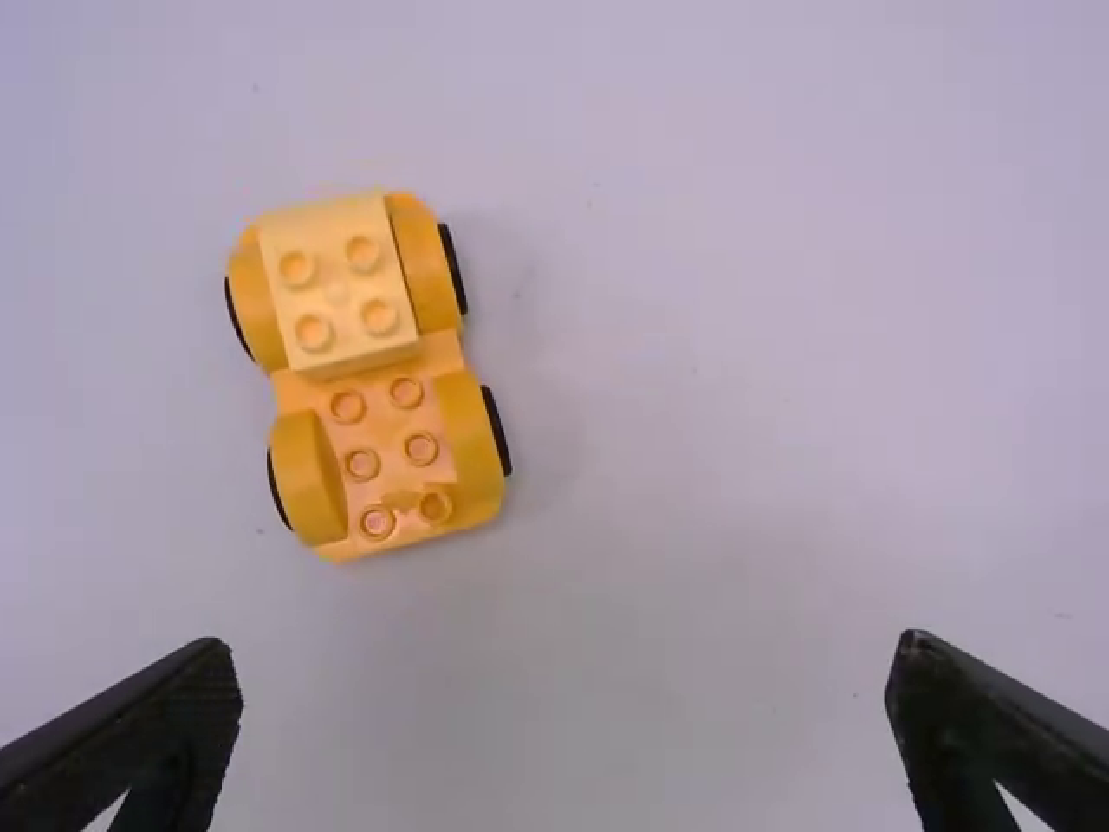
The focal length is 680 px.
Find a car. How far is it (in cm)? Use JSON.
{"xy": [368, 371], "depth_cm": 18.2}
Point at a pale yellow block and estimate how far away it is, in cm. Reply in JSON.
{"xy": [342, 286], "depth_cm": 16.5}
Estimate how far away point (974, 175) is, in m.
0.23
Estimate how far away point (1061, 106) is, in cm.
23.7
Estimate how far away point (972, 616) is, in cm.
21.6
